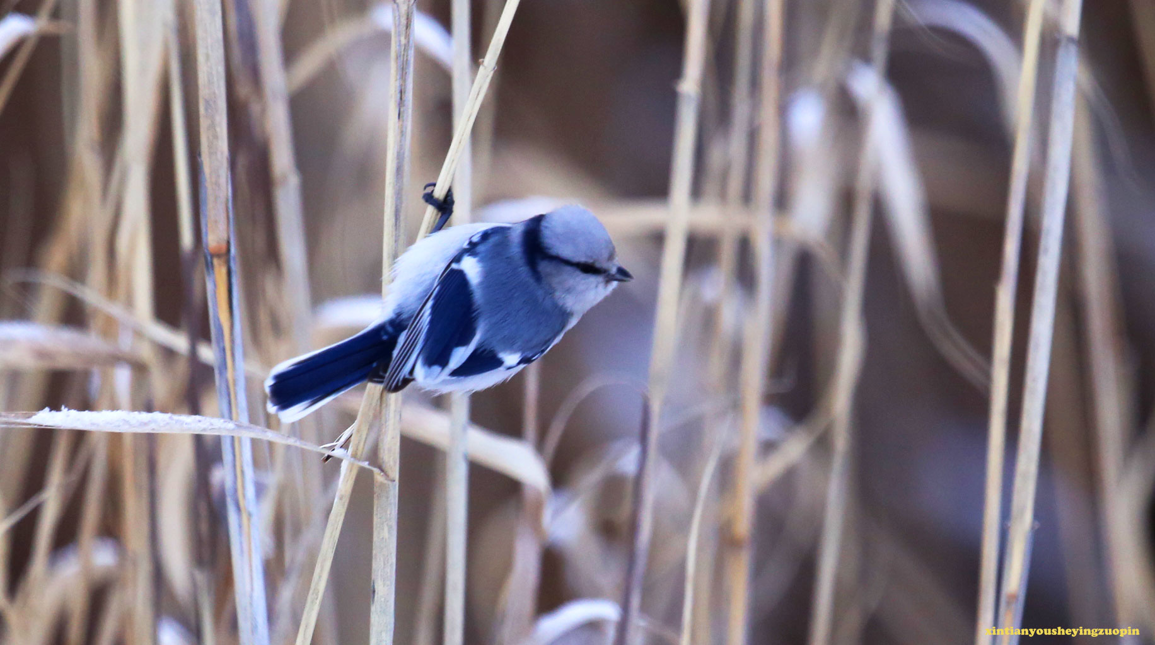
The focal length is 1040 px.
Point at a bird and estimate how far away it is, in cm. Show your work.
Location: (462, 312)
Edges: (268, 405), (611, 242)
Apparent size = sqrt((611 - 268)^2 + (405 - 242)^2) = 380 px
True size: about 11.6 cm
Depth = focal length * true size / apparent size = 1040 * 11.6 / 380 = 31.7 cm
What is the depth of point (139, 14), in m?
0.31
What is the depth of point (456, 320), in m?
0.31
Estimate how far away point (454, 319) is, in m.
0.30
